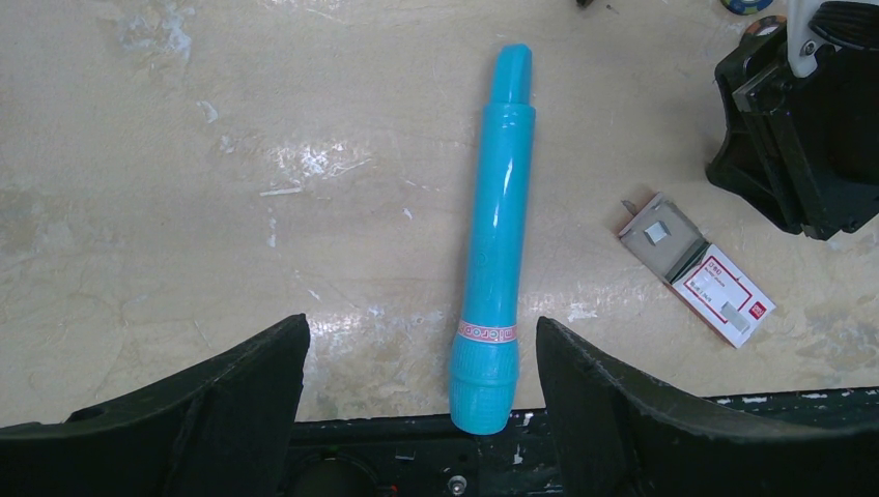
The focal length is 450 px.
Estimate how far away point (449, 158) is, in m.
0.285
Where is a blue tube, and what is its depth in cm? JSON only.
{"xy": [483, 368], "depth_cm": 26.5}
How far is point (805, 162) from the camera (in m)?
0.184
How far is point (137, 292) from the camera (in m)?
0.290
